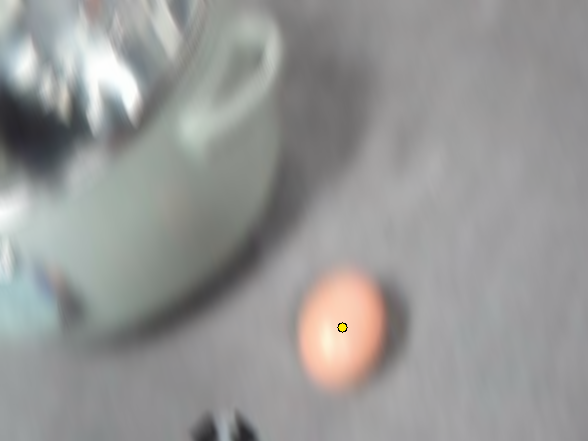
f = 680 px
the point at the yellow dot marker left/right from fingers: Right by 2in
